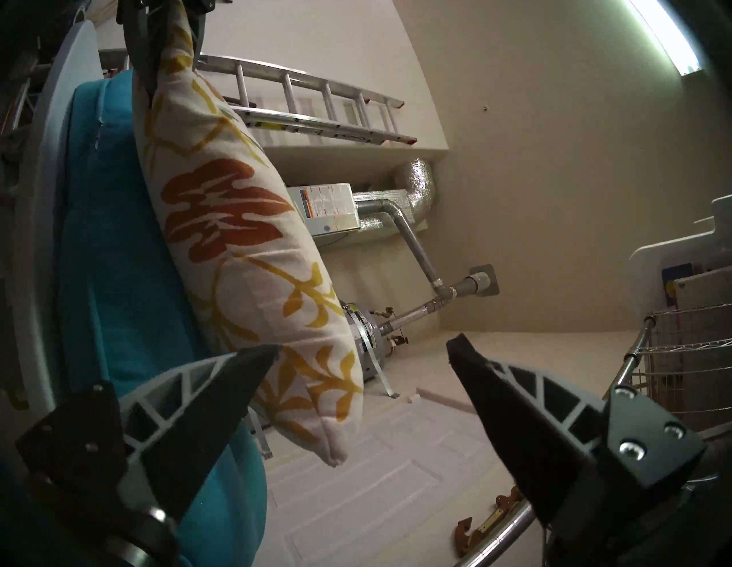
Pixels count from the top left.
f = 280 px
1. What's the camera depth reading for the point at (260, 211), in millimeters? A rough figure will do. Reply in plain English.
Close to 163 mm.
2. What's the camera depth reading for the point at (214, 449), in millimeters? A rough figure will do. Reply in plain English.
Close to 71 mm.
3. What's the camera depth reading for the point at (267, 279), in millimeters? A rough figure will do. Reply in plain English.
Close to 159 mm.
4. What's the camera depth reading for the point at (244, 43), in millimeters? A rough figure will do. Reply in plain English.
Close to 1573 mm.
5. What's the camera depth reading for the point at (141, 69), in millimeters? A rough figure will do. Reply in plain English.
Close to 132 mm.
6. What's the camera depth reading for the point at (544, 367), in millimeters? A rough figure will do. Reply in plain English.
Close to 1575 mm.
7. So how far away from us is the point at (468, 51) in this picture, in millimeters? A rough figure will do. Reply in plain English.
2021 mm from the camera.
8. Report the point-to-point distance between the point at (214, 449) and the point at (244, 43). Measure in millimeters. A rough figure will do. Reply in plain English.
Approximately 2308 mm.
